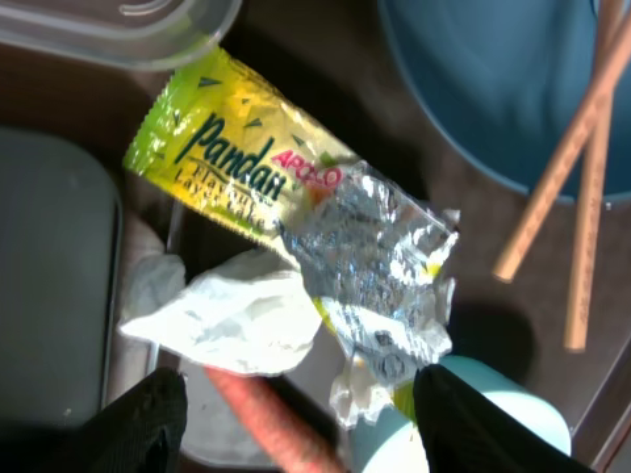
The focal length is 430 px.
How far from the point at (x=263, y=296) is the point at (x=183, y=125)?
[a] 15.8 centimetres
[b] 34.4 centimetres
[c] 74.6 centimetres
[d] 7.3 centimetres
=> [d] 7.3 centimetres
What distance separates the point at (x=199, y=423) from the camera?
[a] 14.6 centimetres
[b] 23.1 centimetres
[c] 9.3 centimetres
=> [b] 23.1 centimetres
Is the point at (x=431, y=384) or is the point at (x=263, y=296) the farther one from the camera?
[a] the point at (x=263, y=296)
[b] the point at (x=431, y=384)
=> [a] the point at (x=263, y=296)
